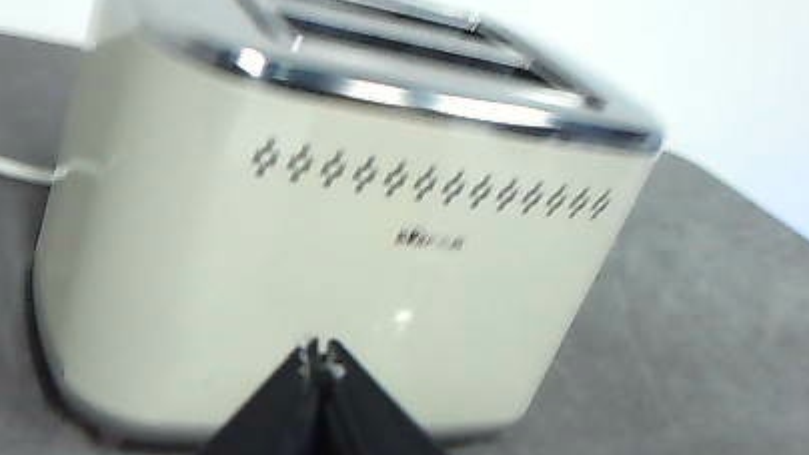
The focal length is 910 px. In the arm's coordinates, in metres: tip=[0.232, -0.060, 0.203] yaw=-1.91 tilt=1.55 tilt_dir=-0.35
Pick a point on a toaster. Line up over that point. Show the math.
Toaster: pixel (325, 247)
Where the gripper would land: below the image
Error right in the image ≈ 0.025 m
Error up in the image ≈ 0.196 m
Image right, in the arm's axes = (cos(yaw), sin(yaw)) = (cos(-1.91), sin(-1.91)) = (-0.333, -0.943)
Image up, in the arm's axes = (-sin(yaw), cos(yaw)) = (0.943, -0.333)
Move = error right × image right + error up × image up = 0.025 × (-0.333, -0.943) + 0.196 × (0.943, -0.333) = (0.177, -0.089) m
Target = tip + move = (0.232, -0.060) + (0.177, -0.089) = (0.409, -0.149) m
Distance to move = √(0.177² + (-0.089)²) = 0.198 m
Lined up already (within 0.02 m)? 0.198 ≥ 0.02, so no
